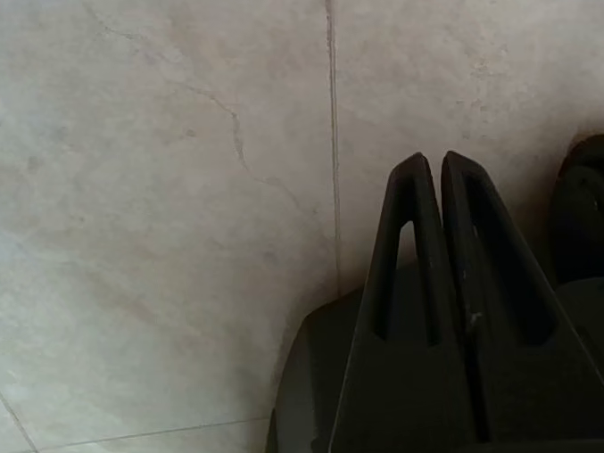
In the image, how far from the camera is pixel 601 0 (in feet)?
1.11

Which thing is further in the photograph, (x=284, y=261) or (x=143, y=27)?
(x=284, y=261)

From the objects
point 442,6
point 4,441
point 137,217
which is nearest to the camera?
point 442,6

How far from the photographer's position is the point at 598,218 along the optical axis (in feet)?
1.17

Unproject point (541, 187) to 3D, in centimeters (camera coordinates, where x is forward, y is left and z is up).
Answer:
(42.3, -18.3, 3.0)

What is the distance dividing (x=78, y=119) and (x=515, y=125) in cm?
29.0

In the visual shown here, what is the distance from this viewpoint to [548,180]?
0.42 m

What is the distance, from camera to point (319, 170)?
410 millimetres

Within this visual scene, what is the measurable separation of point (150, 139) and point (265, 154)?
75 millimetres

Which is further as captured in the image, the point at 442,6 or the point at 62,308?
the point at 62,308

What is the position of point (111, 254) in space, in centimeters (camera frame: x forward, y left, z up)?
(45.7, 13.9, -2.0)

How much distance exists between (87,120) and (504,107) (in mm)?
274

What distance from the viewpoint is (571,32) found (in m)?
0.35

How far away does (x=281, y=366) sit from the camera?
0.54m

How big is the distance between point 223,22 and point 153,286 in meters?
0.22

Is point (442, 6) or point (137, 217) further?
point (137, 217)

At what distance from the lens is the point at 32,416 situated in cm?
57.5

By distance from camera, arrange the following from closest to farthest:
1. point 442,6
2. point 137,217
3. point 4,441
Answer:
1. point 442,6
2. point 137,217
3. point 4,441

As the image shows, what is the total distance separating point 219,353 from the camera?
0.53 m

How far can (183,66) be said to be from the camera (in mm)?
363

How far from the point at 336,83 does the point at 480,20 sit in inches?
3.89

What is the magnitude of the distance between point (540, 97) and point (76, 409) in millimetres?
487

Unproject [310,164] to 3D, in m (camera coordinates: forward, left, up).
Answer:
(0.407, -0.007, 0.044)
